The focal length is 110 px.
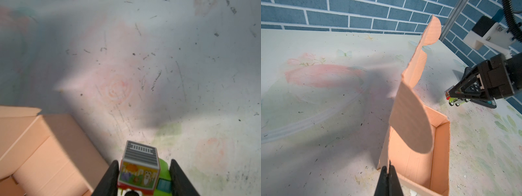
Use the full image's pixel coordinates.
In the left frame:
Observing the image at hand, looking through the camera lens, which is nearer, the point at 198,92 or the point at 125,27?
the point at 198,92

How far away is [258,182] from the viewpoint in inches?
4.77

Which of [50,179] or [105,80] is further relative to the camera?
[50,179]

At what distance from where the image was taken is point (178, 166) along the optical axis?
78 mm

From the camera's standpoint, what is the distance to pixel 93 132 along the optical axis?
0.561 ft

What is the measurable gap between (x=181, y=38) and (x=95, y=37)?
0.120 meters

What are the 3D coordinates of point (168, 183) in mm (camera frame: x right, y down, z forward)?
(29, 61, 79)

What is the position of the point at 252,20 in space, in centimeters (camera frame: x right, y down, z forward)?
(15.1, -9.0, 12.4)

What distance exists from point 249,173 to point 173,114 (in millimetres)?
121

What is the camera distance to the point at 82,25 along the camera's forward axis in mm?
175

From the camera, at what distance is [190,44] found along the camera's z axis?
0.460ft

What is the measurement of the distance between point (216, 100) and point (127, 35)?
14.6cm

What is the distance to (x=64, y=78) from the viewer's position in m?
0.182

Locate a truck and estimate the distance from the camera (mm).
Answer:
(140, 157), 85 mm

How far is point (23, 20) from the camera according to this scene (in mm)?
197

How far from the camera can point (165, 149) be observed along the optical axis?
0.147m

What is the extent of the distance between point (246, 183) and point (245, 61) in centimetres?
14.9
